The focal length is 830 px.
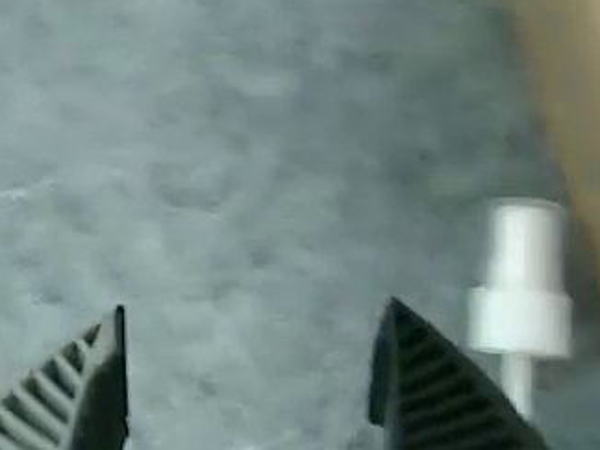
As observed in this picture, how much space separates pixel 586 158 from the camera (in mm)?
227

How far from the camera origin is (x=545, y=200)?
0.812ft

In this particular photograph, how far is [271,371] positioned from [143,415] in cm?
4.0

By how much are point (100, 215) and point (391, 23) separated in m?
0.106

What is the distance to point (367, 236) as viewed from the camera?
24.7 centimetres

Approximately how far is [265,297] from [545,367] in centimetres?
8.0

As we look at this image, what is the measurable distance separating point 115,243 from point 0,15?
8.4cm

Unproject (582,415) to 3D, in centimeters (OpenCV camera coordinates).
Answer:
(7.7, 5.2, 23.9)

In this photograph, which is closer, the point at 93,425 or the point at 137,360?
the point at 93,425

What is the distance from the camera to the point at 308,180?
250mm

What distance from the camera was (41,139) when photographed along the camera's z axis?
0.253 meters

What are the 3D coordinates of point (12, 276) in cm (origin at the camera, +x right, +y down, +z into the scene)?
(-8.7, 1.6, 24.7)

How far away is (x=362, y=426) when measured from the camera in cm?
23.9

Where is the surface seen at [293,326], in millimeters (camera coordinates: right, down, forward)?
(-2, 30, 244)

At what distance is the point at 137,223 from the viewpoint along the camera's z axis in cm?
24.9

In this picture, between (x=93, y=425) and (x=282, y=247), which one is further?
(x=282, y=247)

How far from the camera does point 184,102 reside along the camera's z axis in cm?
25.4

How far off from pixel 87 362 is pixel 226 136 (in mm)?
147

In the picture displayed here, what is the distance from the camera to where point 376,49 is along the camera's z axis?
25.6cm

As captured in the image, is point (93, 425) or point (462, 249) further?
point (462, 249)

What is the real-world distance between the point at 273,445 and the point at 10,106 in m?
0.131
